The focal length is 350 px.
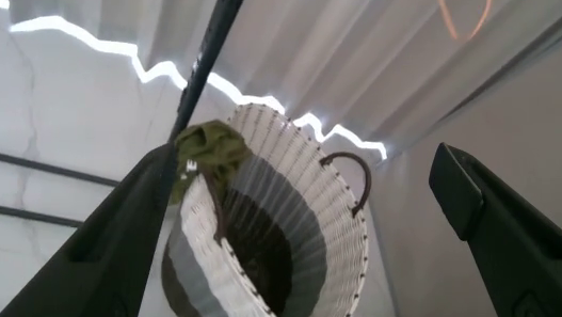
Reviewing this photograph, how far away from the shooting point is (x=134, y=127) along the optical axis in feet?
3.75

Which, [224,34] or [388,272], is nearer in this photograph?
[224,34]

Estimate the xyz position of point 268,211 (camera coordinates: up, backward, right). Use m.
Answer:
(-0.151, -0.975, -0.037)

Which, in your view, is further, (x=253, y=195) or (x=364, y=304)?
(x=364, y=304)

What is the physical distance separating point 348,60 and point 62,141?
99.1 cm

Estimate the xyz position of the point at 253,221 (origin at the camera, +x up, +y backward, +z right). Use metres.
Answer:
(-0.184, -1.005, -0.081)

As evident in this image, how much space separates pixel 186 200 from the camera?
64.8cm

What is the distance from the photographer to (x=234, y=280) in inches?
22.06

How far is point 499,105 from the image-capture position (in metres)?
1.16

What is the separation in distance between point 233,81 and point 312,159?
0.74 metres

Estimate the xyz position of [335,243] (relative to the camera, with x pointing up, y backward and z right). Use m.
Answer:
(-0.193, -0.779, 0.122)

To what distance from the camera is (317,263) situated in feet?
2.69

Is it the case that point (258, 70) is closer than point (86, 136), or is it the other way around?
point (86, 136)

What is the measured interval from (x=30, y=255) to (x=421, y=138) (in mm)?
1343

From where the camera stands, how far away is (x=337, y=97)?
1.44 metres

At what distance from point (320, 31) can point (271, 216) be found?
0.68 meters

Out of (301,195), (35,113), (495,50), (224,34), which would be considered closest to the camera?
(224,34)

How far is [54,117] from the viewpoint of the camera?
40.58 inches

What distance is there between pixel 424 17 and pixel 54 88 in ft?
4.04

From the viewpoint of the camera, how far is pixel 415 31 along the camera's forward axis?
120.6 centimetres

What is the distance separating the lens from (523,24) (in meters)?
1.17

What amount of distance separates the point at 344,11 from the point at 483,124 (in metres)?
0.61

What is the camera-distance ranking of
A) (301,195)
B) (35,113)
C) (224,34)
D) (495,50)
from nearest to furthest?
(224,34) < (301,195) < (35,113) < (495,50)
